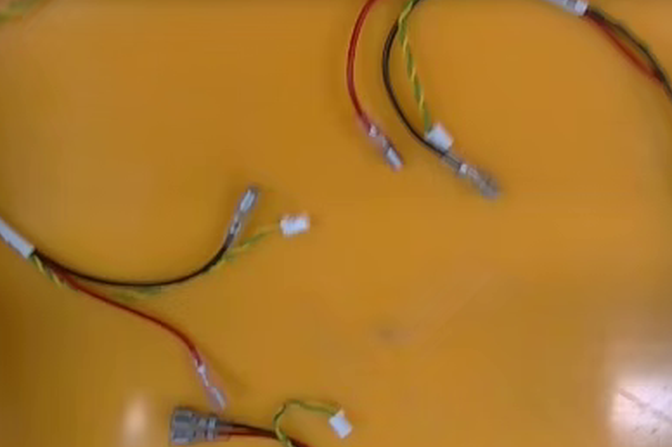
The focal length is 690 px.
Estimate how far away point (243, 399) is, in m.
0.248
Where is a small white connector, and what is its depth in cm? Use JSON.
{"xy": [340, 425], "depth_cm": 24.8}
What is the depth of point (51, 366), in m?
0.243
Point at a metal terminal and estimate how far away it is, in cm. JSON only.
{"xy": [182, 425], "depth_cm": 24.8}
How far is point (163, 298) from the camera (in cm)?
23.5
